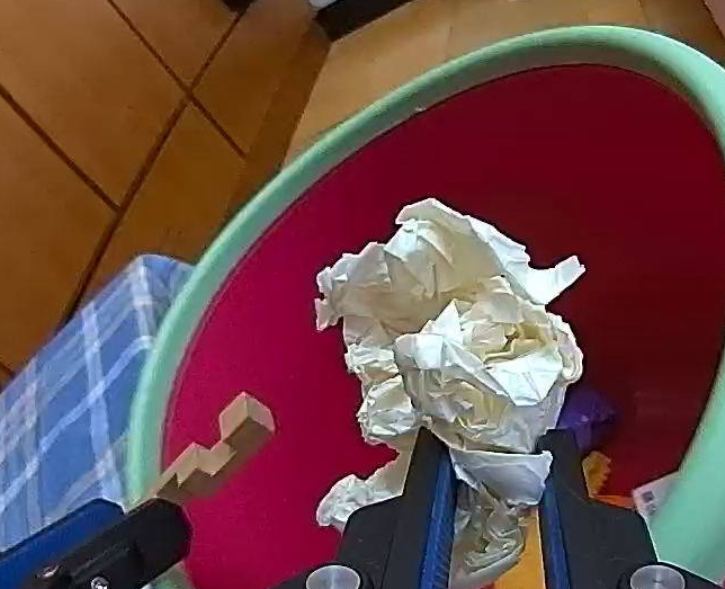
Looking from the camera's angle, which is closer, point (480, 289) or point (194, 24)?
point (480, 289)

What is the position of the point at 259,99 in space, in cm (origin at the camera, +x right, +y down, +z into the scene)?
(-28.0, -50.0, 176.1)

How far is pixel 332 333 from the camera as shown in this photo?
0.33m

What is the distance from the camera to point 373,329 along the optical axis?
0.451ft

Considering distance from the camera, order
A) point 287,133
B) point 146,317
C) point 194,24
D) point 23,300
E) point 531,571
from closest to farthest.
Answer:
point 531,571 < point 146,317 < point 23,300 < point 194,24 < point 287,133

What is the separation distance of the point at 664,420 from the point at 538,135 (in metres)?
0.19

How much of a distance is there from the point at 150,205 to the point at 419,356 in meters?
1.31

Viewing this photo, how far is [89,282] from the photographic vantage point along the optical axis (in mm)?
1156

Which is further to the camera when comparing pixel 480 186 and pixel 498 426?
pixel 480 186

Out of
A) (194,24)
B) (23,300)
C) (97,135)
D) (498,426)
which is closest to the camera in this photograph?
(498,426)

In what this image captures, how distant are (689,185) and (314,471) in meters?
0.21

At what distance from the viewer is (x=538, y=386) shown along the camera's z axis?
0.356 ft

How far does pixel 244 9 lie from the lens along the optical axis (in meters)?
1.79

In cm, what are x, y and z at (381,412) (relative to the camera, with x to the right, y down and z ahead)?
(0.3, 2.2, 12.8)

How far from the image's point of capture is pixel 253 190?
1.64m

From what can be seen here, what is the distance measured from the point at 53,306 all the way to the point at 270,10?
1.20 meters

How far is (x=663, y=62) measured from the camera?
177mm

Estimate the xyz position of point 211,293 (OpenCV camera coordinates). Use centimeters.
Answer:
(-6.6, 0.0, 29.8)

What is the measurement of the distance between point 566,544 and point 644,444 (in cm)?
31.6

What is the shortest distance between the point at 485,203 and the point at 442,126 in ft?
0.14

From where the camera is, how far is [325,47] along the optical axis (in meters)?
2.17

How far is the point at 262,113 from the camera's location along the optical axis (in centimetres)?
175.3
